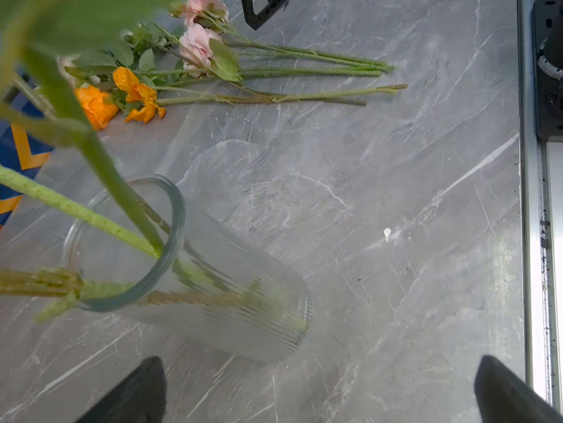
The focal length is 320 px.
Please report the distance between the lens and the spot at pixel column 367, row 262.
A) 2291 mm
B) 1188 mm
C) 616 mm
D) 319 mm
D

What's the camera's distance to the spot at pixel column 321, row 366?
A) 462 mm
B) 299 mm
B

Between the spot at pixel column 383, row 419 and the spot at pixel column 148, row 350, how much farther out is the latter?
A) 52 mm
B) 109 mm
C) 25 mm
B

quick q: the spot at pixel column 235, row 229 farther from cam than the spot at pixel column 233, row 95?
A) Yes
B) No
B

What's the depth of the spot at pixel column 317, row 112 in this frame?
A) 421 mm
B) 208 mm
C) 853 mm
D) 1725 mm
A

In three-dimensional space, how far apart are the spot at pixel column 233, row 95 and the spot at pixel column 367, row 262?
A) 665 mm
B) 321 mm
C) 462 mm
B

